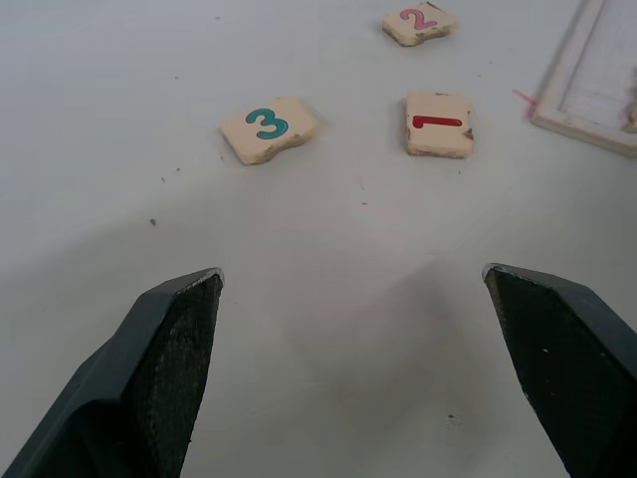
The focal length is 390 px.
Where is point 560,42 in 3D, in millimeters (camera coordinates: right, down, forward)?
(129, -105, 206)

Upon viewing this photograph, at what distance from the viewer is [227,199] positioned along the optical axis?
0.478ft

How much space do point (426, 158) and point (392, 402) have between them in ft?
0.31

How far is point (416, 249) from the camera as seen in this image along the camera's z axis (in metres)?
0.13

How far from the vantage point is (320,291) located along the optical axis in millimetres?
124

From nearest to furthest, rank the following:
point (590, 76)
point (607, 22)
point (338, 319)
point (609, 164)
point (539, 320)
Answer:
1. point (539, 320)
2. point (338, 319)
3. point (609, 164)
4. point (590, 76)
5. point (607, 22)

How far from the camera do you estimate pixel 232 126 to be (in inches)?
6.56

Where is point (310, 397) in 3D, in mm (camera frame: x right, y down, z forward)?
(-3, 43, 105)

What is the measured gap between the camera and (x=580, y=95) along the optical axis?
17.7 cm

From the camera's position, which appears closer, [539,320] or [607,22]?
[539,320]

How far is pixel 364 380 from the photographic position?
0.11 m

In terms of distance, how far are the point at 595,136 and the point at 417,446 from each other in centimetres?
14.9

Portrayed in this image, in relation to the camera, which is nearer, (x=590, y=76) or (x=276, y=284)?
(x=276, y=284)

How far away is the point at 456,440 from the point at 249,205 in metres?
0.10

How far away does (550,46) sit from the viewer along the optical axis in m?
0.20

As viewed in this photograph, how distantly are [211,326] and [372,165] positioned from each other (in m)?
0.09

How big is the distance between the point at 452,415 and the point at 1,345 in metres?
0.13

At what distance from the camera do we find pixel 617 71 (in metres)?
0.19

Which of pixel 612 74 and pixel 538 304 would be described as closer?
pixel 538 304

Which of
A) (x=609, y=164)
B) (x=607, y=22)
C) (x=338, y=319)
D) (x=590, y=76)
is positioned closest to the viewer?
(x=338, y=319)

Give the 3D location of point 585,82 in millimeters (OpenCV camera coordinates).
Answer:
(126, -74, 183)

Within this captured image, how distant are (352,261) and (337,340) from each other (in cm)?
2.8

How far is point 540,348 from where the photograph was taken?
3.04 inches
